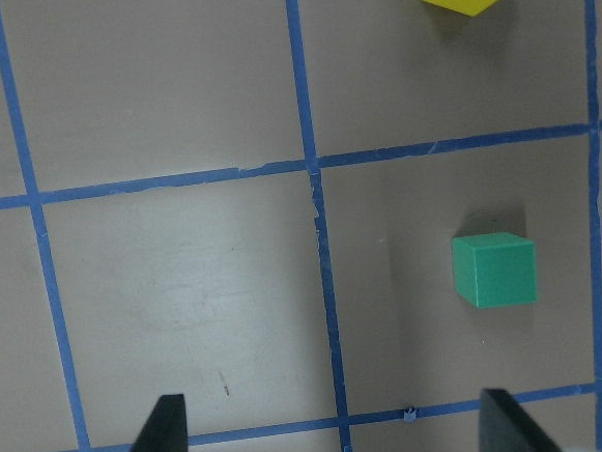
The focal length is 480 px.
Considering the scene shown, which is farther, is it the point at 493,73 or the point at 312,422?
the point at 312,422

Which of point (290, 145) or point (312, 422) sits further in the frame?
point (312, 422)

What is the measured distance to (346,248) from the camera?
42.3 centimetres

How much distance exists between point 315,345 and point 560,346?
8.83 inches

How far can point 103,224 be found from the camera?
1.351 ft

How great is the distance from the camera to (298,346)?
43.4cm

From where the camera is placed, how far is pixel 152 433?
120mm

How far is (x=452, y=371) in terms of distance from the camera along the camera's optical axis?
17.44 inches

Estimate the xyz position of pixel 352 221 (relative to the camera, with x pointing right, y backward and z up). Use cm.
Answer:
(4.5, -41.9, 0.4)

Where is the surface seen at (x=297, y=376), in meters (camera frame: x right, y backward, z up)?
(-0.003, -0.438, -0.138)

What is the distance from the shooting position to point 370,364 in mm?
439

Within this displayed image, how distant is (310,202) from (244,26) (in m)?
0.155

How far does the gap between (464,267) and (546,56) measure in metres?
0.190

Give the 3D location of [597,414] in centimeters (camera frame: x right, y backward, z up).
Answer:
(27.9, -45.4, -17.7)

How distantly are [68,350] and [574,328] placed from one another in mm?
458

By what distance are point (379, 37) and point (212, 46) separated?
0.137 metres

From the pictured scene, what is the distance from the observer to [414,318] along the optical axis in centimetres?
43.4

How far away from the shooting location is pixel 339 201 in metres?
0.417

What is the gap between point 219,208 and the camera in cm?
41.4

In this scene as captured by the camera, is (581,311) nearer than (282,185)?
No

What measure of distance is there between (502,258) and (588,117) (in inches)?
5.97
